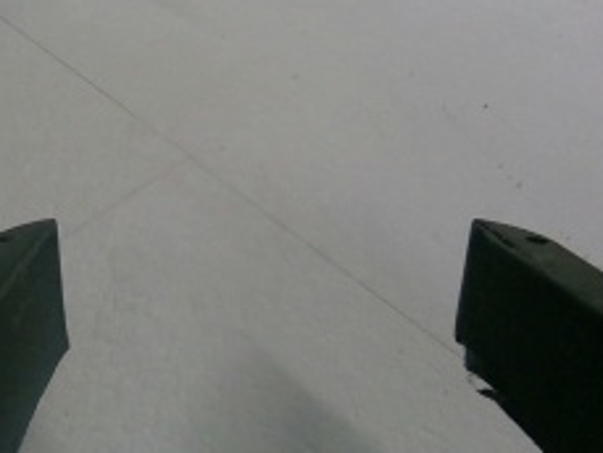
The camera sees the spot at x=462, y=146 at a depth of 209 millimeters.
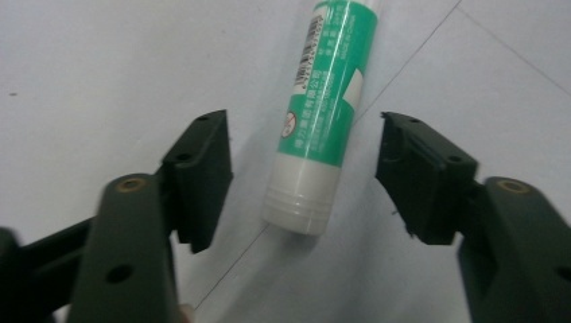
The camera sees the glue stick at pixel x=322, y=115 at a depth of 100 millimeters.
